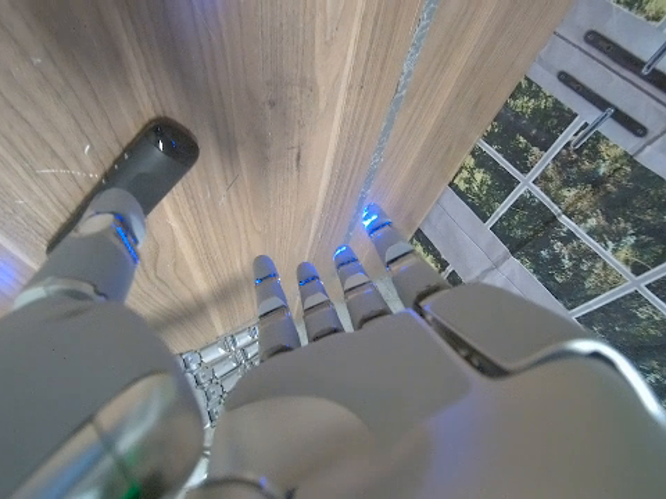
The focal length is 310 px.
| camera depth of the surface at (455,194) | 677 millimeters. |
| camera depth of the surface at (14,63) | 149 millimeters. |
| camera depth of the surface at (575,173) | 478 millimeters. |
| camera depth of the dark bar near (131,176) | 213 millimeters. |
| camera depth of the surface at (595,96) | 425 millimeters. |
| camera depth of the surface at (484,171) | 598 millimeters. |
